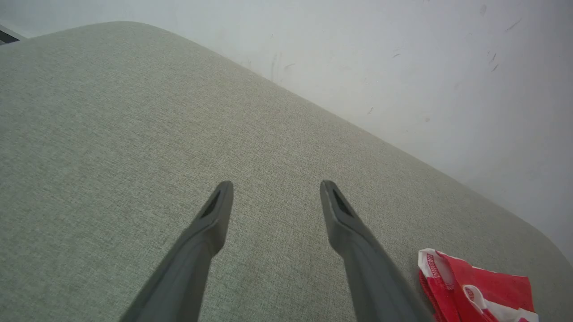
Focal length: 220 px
Camera-to-spot at <318, 38> range? (Unit: centimeters) -> 48.2 cm
Camera-to-spot at <408, 180> range? (Unit: centimeters) -> 33.4 cm
Camera-to-spot at <485, 243> range? (Unit: centimeters) -> 29.0 cm
Camera-to-spot at <308, 54> range? (Unit: centimeters) -> 50.9 cm
Camera-to-spot at <320, 311> range? (Unit: centimeters) -> 16.7 cm
Camera-to-spot at <218, 65> range? (Unit: centimeters) -> 38.5 cm
dist the spot at <485, 243> to the spot at <308, 54>? (Unit: centimeters) -> 47.0 cm
dist the spot at <218, 65> to the spot at <318, 38>? (Unit: centimeters) -> 23.5 cm
